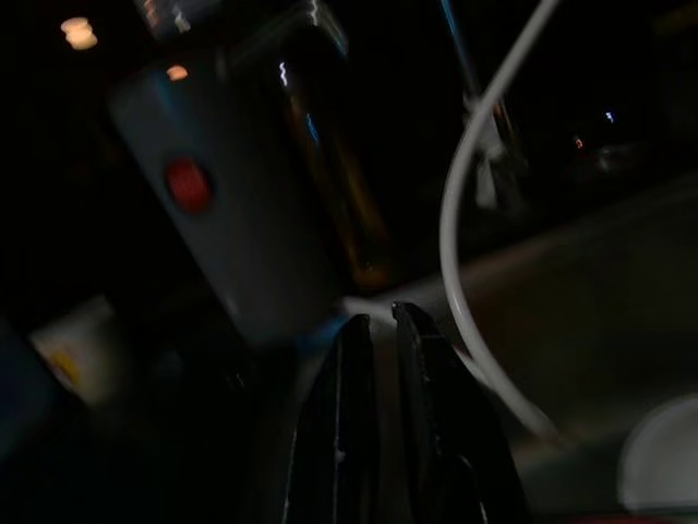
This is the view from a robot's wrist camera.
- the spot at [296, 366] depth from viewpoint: 0.37 metres.
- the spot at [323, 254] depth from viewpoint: 0.40 metres.
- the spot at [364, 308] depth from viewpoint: 0.39 metres.
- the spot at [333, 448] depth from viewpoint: 0.07 metres.
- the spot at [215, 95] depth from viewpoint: 0.34 metres.
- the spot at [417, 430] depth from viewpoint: 0.07 metres.
